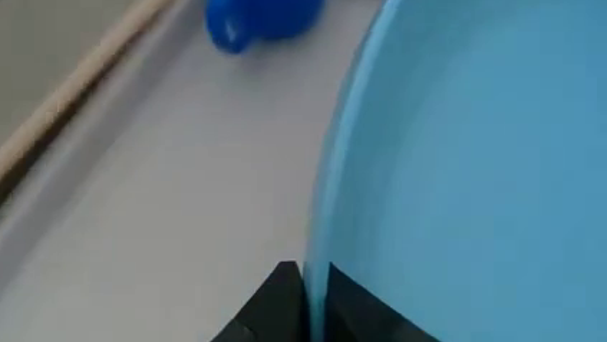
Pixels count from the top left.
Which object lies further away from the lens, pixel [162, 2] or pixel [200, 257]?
Pixel [162, 2]
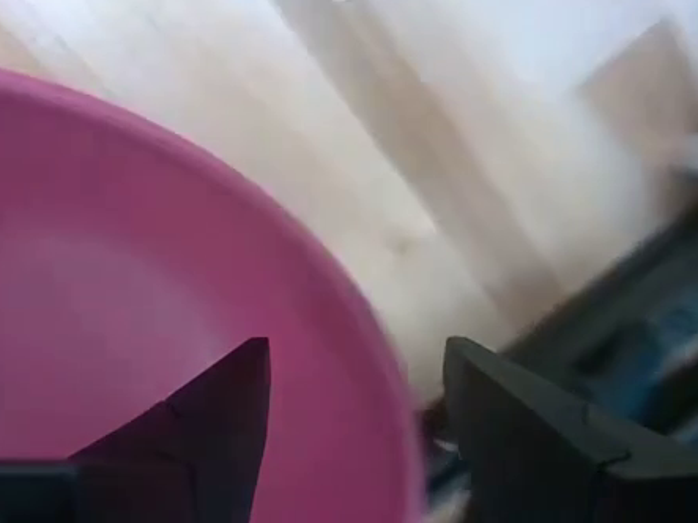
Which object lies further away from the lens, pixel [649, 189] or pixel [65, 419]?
Pixel [649, 189]
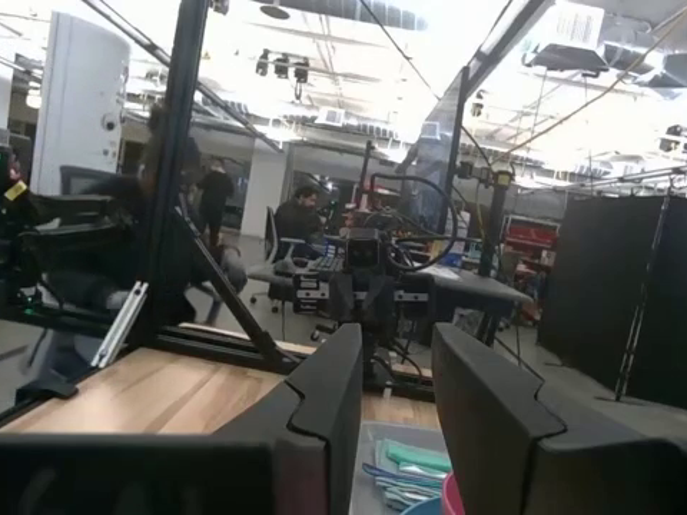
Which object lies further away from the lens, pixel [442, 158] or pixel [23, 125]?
Pixel [23, 125]
